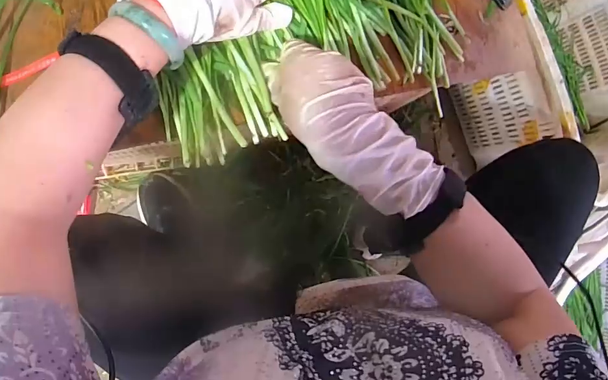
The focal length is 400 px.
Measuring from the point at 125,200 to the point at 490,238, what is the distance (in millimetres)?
621

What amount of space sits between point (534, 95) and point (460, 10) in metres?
0.26

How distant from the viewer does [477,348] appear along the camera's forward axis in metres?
0.21

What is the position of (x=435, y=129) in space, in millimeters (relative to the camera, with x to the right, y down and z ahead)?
(295, -125, 848)

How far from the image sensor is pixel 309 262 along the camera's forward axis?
0.75m

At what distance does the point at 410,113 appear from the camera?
2.689ft

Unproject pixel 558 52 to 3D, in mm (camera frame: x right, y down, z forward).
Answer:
(692, -323, 853)

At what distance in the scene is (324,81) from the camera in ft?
0.96

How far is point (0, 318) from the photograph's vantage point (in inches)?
5.77

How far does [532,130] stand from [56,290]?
72.5cm

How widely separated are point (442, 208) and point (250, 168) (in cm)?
47.6

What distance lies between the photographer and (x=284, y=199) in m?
0.71

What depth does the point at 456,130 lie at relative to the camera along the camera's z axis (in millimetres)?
874

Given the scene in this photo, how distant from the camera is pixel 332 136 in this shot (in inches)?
11.05

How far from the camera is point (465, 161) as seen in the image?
2.910 feet

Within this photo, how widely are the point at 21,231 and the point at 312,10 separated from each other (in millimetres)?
320

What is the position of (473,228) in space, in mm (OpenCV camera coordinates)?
(124, 31, 271)
